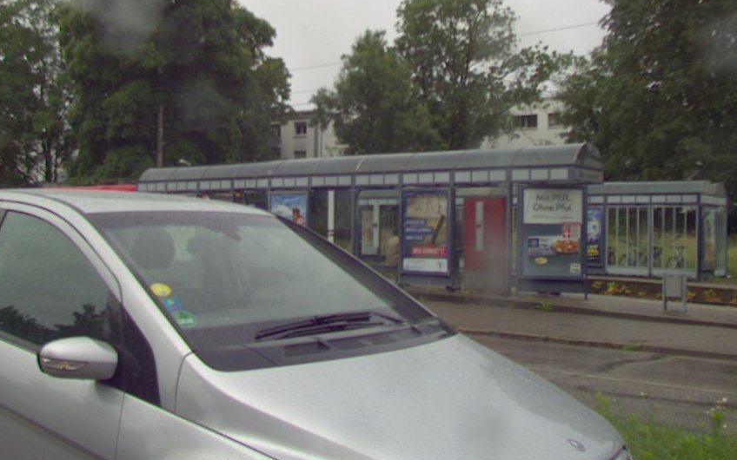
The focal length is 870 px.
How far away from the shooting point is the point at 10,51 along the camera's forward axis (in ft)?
175

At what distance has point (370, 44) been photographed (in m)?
56.3

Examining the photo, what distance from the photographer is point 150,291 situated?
4078mm

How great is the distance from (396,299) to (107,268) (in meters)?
1.28

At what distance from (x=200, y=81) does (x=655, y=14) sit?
81.9 feet

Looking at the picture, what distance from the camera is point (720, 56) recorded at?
46.0 meters

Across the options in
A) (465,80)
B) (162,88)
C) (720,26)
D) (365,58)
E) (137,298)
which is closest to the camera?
(137,298)

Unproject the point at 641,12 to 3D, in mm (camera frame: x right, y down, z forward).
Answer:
(14016, -11032, 46626)

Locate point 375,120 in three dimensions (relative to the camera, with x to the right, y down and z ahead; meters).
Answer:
(0.36, -6.72, 54.68)

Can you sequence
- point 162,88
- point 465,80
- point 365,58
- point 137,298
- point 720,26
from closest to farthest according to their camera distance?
point 137,298 → point 720,26 → point 162,88 → point 365,58 → point 465,80

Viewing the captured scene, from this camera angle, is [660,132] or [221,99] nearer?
[660,132]

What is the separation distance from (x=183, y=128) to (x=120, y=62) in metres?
7.04

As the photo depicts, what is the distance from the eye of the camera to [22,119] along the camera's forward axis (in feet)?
181

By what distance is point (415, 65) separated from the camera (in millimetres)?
65050

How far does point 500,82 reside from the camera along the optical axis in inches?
2720

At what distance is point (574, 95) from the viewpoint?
202 ft

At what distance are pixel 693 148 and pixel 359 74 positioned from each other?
19.7 metres

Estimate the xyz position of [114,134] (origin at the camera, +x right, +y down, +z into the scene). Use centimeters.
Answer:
(-1406, -515, 4648)

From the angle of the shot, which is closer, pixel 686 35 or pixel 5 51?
pixel 686 35

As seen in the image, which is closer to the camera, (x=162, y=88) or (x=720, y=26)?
(x=720, y=26)

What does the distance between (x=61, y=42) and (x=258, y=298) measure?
2098 inches

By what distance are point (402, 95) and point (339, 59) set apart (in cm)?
545

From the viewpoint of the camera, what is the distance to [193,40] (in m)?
47.2
